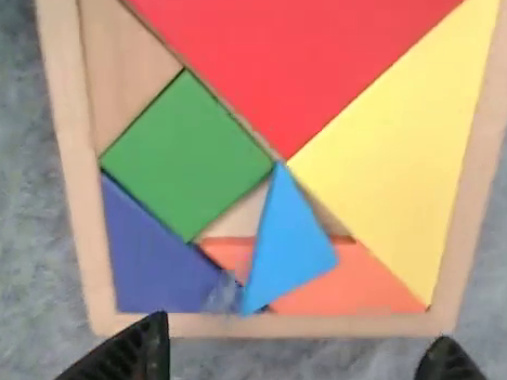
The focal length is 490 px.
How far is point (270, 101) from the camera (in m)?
0.128
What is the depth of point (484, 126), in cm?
13.2
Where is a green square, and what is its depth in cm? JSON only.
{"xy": [184, 156], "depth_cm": 13.5}
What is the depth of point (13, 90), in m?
0.138
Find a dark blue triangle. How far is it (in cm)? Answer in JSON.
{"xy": [146, 262], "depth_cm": 15.2}
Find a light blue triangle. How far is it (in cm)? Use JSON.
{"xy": [288, 246], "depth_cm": 14.7}
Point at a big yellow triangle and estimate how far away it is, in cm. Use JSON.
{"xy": [406, 156], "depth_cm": 13.5}
